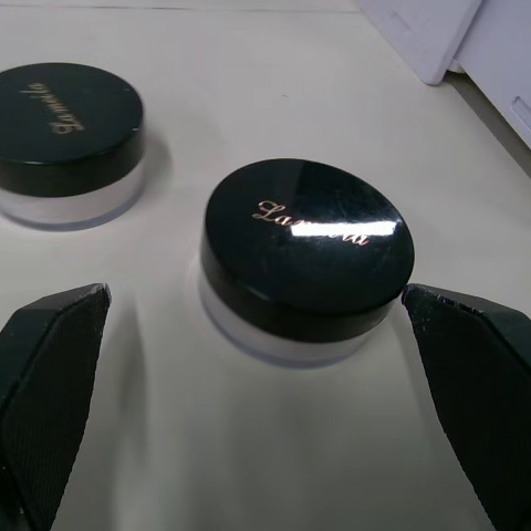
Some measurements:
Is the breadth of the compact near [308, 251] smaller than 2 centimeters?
No

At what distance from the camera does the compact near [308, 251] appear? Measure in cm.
Approximately 10 centimeters

